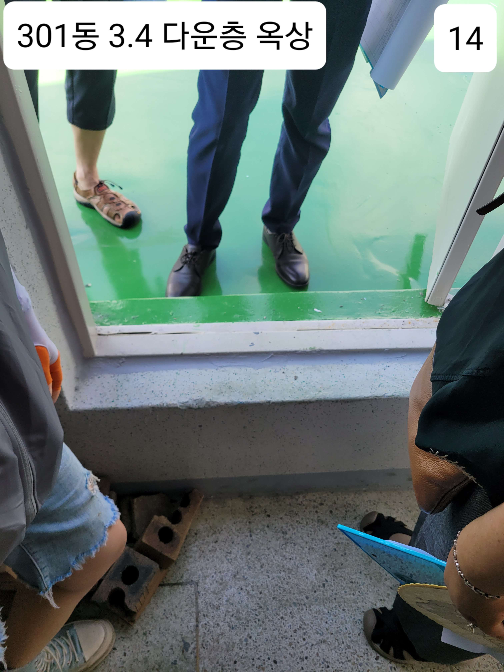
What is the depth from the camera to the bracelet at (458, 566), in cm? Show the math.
Opposite edges: (457, 531), (494, 598)
True span across the view ≈ 6.7 cm
Span in pixels = √((494 - 457)² + (598 - 531)²) = 77 px
Focal length ≈ 500 px
Depth = focal length · true span / span in pixels = 500 · 6.7 / 77 = 43.5 cm
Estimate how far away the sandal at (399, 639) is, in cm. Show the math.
Opposite edges: (369, 609), (406, 664)
True span across the view ≈ 15.5 cm
Span in pixels = √((406 - 369)² + (664 - 609)²) = 66 px
Depth = focal length · true span / span in pixels = 500 · 15.5 / 66 = 117.4 cm
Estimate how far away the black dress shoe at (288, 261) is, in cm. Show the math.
Opposite edges: (264, 226), (289, 285)
True span across the view ≈ 20.7 cm
Span in pixels = √((289 - 264)² + (285 - 226)²) = 64 px
Depth = focal length · true span / span in pixels = 500 · 20.7 / 64 = 161.7 cm
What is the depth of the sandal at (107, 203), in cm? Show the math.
Opposite edges: (73, 177), (139, 220)
True span across the view ≈ 28.1 cm
Span in pixels = √((139 - 73)² + (220 - 177)²) = 79 px
Depth = focal length · true span / span in pixels = 500 · 28.1 / 79 = 177.8 cm
